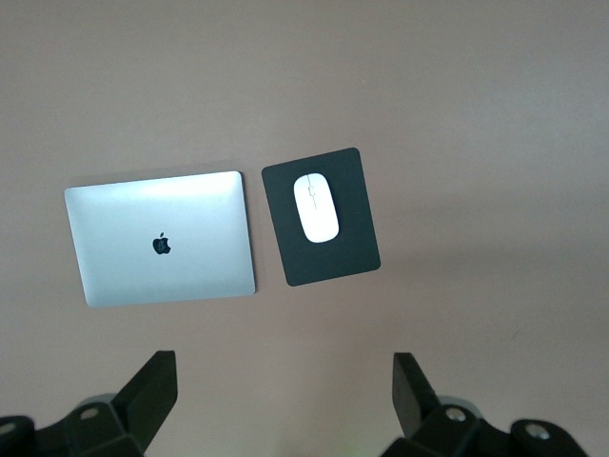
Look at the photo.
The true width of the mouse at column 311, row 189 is 5.7cm.
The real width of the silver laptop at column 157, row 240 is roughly 21.0cm.
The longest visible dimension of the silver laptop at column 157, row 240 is 30.5cm.
